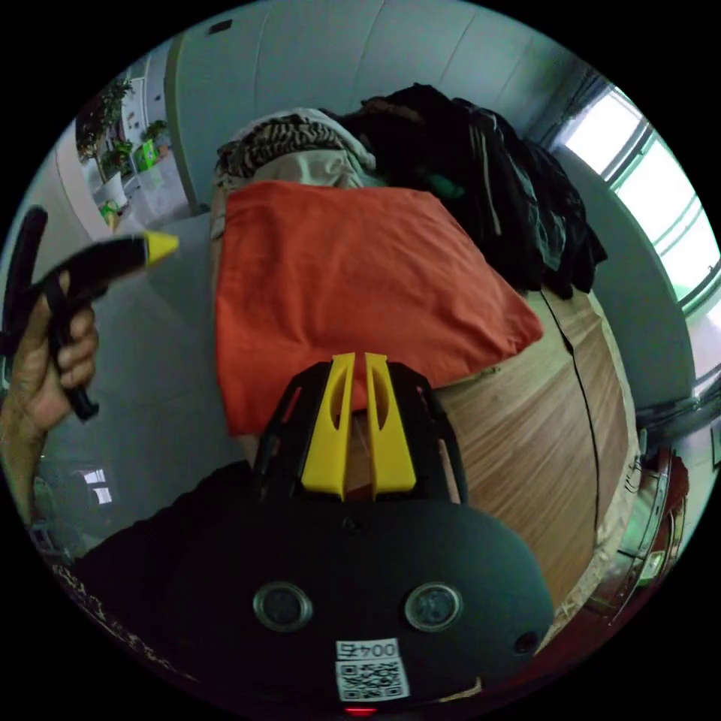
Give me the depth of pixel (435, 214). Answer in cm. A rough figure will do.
28 centimetres.

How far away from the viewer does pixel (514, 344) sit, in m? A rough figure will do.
0.27 metres.

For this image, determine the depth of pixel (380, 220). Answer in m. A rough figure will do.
0.24 metres.

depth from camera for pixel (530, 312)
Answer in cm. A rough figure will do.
29 centimetres.

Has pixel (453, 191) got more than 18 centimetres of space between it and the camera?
Yes.

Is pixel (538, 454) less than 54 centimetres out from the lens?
Yes.

